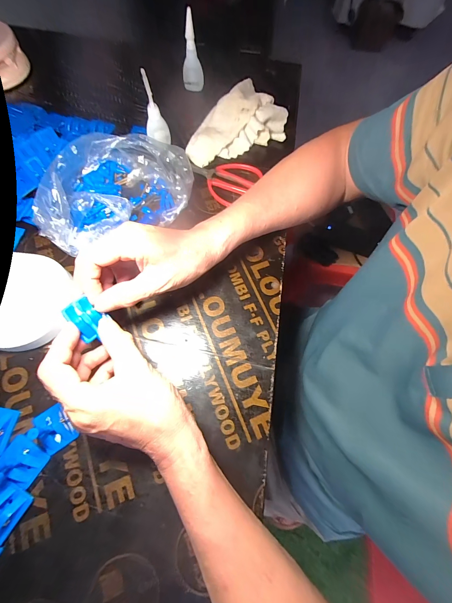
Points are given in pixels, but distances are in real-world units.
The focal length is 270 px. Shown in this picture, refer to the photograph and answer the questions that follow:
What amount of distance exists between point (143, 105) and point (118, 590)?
2.107 ft

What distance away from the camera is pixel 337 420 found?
332 millimetres

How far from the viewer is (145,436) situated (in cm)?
22.9

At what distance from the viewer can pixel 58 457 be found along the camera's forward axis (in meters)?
0.281

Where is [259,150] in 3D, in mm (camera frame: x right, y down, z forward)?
(58, -261, 460)

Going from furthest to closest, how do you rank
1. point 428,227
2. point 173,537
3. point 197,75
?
point 197,75 → point 173,537 → point 428,227

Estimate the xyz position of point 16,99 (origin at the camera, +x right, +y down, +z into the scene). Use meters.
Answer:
(-0.370, -0.358, 0.470)

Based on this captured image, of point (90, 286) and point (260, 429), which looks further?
point (260, 429)

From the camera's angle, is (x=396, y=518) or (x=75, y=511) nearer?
(x=396, y=518)

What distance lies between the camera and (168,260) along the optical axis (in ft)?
0.894

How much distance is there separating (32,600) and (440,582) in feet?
1.112

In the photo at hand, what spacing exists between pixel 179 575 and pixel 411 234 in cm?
38.9

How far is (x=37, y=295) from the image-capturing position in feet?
1.071

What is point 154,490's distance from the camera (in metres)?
0.274

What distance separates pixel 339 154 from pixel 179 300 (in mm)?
284

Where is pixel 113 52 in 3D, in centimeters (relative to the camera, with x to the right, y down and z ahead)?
(-21.0, -46.5, 49.7)

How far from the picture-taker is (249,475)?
0.921ft

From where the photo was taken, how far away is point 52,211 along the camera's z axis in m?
0.332

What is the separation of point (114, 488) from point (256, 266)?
30.4 cm

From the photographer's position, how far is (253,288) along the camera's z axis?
1.187 ft

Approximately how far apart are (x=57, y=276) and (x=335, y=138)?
401 millimetres

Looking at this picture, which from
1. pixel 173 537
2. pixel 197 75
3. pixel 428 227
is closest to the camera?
pixel 428 227

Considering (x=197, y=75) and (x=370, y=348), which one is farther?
(x=197, y=75)
